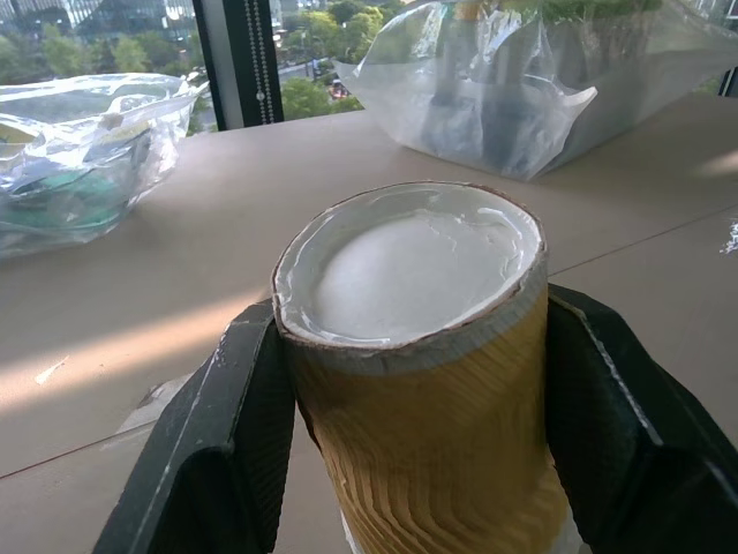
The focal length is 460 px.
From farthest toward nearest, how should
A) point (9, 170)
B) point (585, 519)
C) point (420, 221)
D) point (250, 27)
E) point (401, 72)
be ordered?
point (250, 27), point (401, 72), point (9, 170), point (420, 221), point (585, 519)

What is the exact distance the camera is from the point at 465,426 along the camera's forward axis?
0.228 ft

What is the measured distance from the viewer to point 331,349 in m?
0.07

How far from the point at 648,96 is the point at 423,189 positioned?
49.4 centimetres

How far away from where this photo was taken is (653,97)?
0.48m

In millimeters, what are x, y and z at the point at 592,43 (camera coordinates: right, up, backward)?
(179, 190, -363)

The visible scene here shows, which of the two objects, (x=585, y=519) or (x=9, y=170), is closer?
(x=585, y=519)

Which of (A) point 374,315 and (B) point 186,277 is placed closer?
(A) point 374,315

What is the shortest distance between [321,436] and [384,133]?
0.45 meters

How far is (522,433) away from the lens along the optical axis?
7.6cm

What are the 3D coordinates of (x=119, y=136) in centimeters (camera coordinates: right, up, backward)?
(-16.6, 9.4, -29.7)

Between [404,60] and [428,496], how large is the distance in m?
0.39

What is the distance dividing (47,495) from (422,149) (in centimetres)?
37.1

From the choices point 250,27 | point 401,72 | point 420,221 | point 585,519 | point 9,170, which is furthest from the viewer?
point 250,27

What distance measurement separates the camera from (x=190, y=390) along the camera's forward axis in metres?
0.07

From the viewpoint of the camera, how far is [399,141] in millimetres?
443

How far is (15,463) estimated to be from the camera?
0.16 meters

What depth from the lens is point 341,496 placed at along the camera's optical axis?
0.302 feet

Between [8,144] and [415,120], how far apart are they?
30.3 cm

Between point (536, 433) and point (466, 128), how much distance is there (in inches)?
13.40

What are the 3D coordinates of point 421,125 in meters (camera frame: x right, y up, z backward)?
(0.047, 0.139, -0.411)

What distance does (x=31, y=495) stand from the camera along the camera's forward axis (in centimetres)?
14.6

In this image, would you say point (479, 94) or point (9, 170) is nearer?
point (9, 170)
